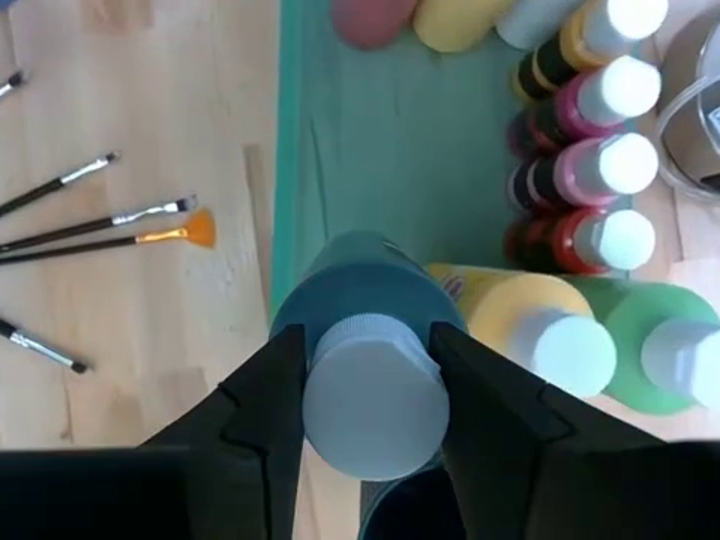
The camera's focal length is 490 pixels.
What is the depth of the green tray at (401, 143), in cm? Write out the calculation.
Actual size ≈ 15.1 cm
Edges: (278, 154), (513, 163)
Size in the image = √((513 − 278)² + (163 − 154)²) = 235 px
Distance = focal length × actual size ÷ size in the image = 490 × 15.1 ÷ 235 = 31.5 cm
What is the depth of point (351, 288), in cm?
11.3
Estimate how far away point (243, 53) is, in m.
0.303
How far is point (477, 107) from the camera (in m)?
0.309
